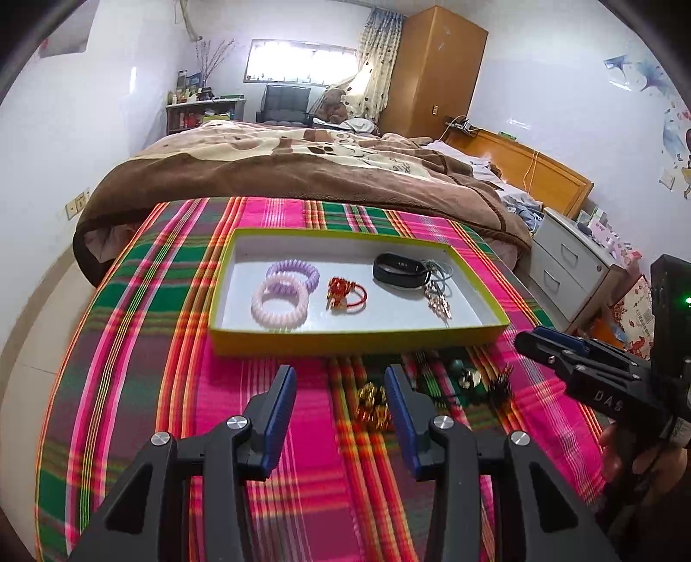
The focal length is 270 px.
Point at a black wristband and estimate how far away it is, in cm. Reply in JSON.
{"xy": [411, 276], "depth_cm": 28.2}
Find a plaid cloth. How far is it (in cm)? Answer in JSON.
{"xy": [140, 371], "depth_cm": 15.8}
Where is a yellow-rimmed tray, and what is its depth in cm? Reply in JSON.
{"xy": [397, 319], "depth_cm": 25.8}
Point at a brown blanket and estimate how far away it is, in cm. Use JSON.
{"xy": [226, 158], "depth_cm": 69.4}
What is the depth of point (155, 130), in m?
1.524
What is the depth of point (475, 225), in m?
0.840
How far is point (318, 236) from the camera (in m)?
0.301
